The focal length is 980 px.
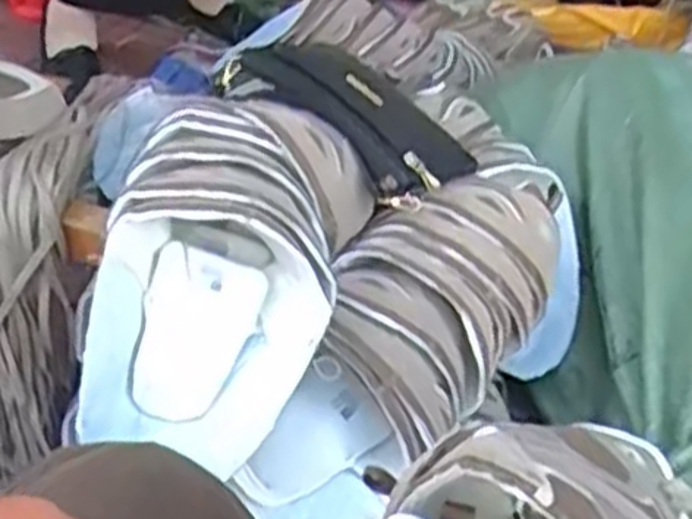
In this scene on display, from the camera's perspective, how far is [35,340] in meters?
0.851

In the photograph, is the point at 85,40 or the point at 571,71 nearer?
the point at 571,71

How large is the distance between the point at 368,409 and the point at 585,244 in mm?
322

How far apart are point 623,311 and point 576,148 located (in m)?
0.222

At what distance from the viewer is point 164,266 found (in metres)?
0.789

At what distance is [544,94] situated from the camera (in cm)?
114.2

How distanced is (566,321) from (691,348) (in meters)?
0.158

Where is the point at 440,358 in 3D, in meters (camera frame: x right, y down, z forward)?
(0.081, 0.085, 0.849)

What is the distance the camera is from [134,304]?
0.763 metres

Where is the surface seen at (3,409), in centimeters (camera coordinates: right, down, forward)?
(-30.8, 13.5, 87.6)

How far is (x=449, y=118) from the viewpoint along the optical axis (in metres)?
1.020

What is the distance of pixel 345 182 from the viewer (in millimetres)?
852

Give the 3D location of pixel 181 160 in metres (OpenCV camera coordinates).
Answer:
(-0.135, -0.081, 0.803)

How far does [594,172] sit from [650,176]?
71 mm

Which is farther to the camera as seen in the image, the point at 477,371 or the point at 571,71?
the point at 571,71

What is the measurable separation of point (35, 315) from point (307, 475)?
27.3 cm

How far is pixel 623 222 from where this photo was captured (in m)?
0.992

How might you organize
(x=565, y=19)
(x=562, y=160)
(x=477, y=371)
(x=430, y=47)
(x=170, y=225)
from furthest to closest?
(x=565, y=19) → (x=430, y=47) → (x=562, y=160) → (x=477, y=371) → (x=170, y=225)

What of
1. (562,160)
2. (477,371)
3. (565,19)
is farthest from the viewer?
(565,19)

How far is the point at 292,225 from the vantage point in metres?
0.790

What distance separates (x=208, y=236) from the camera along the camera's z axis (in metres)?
0.826

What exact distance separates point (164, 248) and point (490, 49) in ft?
3.501

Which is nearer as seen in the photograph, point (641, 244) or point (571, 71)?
point (641, 244)
